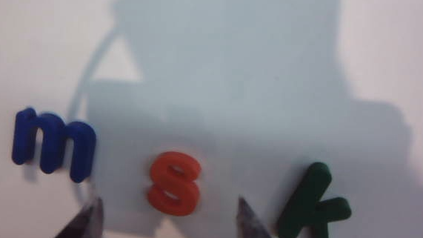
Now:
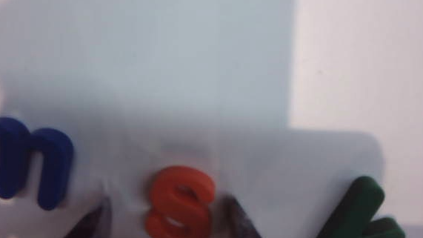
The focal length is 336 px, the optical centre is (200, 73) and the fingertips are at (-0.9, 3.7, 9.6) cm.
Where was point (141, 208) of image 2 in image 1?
[145, 184]
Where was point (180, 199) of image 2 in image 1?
[173, 177]
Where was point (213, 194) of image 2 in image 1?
[199, 173]
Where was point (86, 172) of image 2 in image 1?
[106, 155]
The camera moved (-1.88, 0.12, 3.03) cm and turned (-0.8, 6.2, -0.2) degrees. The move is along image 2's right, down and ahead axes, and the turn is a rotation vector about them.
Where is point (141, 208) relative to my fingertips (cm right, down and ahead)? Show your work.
Same point in image 1: (145, 184)
Lens distortion: small
Without the rotation = (145, 184) rotated by (0.8, -6.2, 0.2) degrees = (107, 181)
Disparity in x = 107 - 141 = -34 px
Pixels from centre = 107 - 200 = -93 px
Depth = (focal length * move right - pixels from centre * move ahead) / disparity = (336 * (-1.88) - (-93) * 3.03) / (-34) = (-631.68 - (-281.79)) / (-34) = -349.89 / (-34) = 10.3 cm
Right of the camera = (x - centre x) * depth / focal length = (141 - 200) * 10.3 / 336 = -1.8 cm
Down from the camera = (y - centre y) * depth / focal length = (208 - 73) * 10.3 / 336 = 4.1 cm
Offset = (right, down, depth) - fingertips = (-1.8, 4.1, 10.3) - (-0.9, 3.7, 9.6) = (-0.9, 0.4, 0.7) cm
Between the fingers? yes
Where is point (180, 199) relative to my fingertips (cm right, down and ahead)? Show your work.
Same point in image 1: (173, 177)
Lens distortion: small
Without the rotation = (173, 177) rotated by (0.8, -6.2, 0.2) degrees = (136, 173)
Disparity in x = 136 - 180 = -44 px
Pixels from centre = 136 - 200 = -64 px
Depth = (focal length * move right - pixels from centre * move ahead) / disparity = (336 * (-1.88) - (-64) * 3.03) / (-44) = (-631.68 - (-193.92)) / (-44) = -437.76 / (-44) = 9.9 cm
Right of the camera = (x - centre x) * depth / focal length = (180 - 200) * 9.9 / 336 = -0.6 cm
Down from the camera = (y - centre y) * depth / focal length = (199 - 73) * 9.9 / 336 = 3.7 cm
Offset = (right, down, depth) - fingertips = (-0.6, 3.7, 9.9) - (-0.9, 3.7, 9.6) = (0.3, 0.0, 0.3) cm
Between the fingers? yes
